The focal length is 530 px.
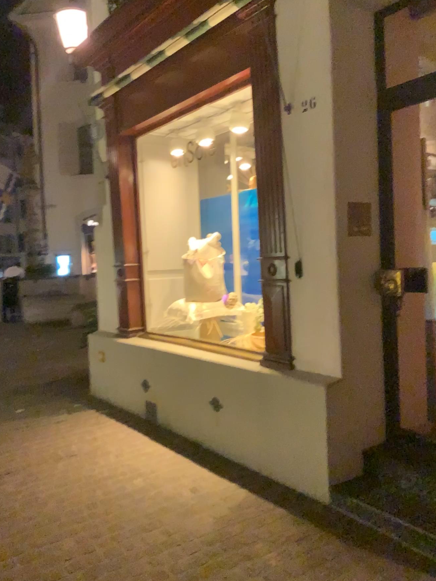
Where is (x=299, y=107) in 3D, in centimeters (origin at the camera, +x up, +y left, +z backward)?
(113, -50, -325)

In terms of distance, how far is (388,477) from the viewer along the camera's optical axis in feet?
9.93

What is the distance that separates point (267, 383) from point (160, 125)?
2664mm

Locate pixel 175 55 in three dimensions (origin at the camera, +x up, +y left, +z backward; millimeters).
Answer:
(1928, 349, -4308)

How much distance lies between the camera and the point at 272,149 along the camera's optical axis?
354 cm

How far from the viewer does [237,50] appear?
3.74 metres

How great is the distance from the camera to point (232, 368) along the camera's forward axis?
3829 millimetres

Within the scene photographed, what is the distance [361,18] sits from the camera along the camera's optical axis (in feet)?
10.0

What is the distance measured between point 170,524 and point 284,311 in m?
1.52

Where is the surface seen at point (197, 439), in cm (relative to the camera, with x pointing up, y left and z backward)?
(-120, 16, -427)

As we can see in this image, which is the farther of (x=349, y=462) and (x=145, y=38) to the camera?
(x=145, y=38)

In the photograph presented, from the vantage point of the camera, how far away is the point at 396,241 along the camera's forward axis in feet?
11.3

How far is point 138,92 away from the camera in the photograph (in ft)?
16.2

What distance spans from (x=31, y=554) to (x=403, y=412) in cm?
240

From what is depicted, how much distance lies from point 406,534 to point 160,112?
12.5ft

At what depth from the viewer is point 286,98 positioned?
132 inches

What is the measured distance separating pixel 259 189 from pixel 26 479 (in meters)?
2.55

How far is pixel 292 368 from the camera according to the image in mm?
3499

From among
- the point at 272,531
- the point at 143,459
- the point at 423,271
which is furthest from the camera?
the point at 143,459

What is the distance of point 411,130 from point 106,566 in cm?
312

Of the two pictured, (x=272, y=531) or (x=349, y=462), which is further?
(x=349, y=462)

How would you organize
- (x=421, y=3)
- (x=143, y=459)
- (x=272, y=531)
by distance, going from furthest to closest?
(x=143, y=459)
(x=421, y=3)
(x=272, y=531)

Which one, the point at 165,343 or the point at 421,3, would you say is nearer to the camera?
the point at 421,3
